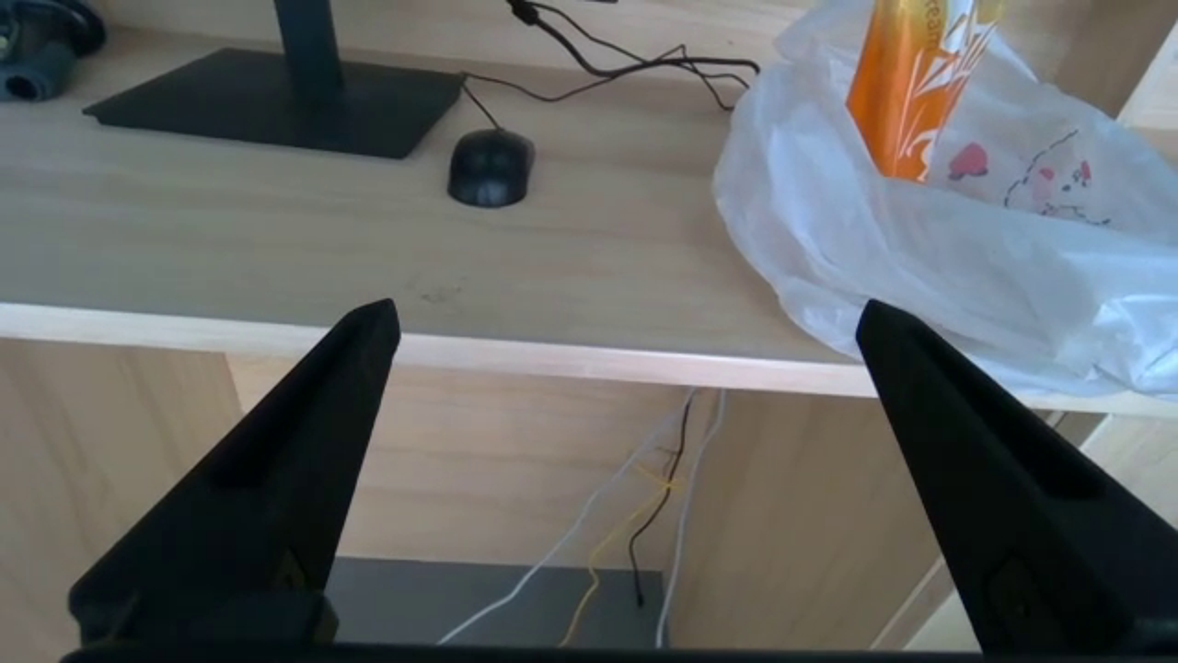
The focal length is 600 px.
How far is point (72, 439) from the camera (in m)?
0.589
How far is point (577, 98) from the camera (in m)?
0.539
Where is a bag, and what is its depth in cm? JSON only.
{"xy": [1020, 249], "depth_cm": 19.7}
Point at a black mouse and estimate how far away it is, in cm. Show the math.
Position in the image: (492, 157)
Edge pixels: (451, 161), (529, 174)
Size in pixels = √((529 - 451)² + (174 - 161)²) = 79 px
Real size ≈ 4.9 cm
Distance from the camera = focal length · real size / size in pixels = 600 · 4.9 / 79 = 37.2 cm
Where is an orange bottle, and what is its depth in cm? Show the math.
Position in the image: (926, 34)
Edge pixels: (864, 53), (959, 94)
Size in pixels = √((959 - 864)² + (94 - 53)²) = 103 px
Real size ≈ 5.8 cm
Distance from the camera = focal length · real size / size in pixels = 600 · 5.8 / 103 = 33.8 cm
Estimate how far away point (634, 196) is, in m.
0.402
